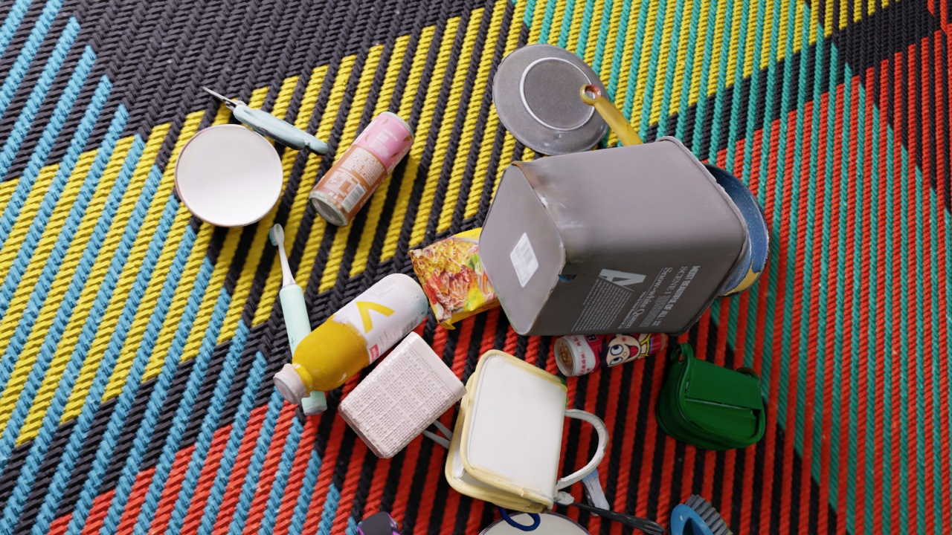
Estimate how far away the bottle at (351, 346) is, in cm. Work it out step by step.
Opposite edges: (279, 391), (420, 286)
Real span ≈ 19.3 cm
Apparent span = √((420 - 279)² + (391 - 286)²) = 176 px
Focal length ≈ 680 px
Depth = focal length · real span / apparent span = 680 · 19.3 / 176 = 74.6 cm
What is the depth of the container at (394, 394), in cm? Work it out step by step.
Opposite edges: (356, 434), (440, 358)
Real span ≈ 12.4 cm
Apparent span = √((440 - 356)² + (434 - 358)²) = 113 px
Depth = focal length · real span / apparent span = 680 · 12.4 / 113 = 74.6 cm
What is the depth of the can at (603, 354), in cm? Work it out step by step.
Opposite edges: (553, 349), (665, 347)
Real span ≈ 14.0 cm
Apparent span = √((665 - 553)² + (349 - 347)²) = 112 px
Depth = focal length · real span / apparent span = 680 · 14.0 / 112 = 85.0 cm
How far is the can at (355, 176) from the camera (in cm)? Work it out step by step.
Opposite edges: (404, 120), (322, 217)
Real span ≈ 15.3 cm
Apparent span = √((404 - 322)² + (217 - 120)²) = 127 px
Depth = focal length · real span / apparent span = 680 · 15.3 / 127 = 81.9 cm
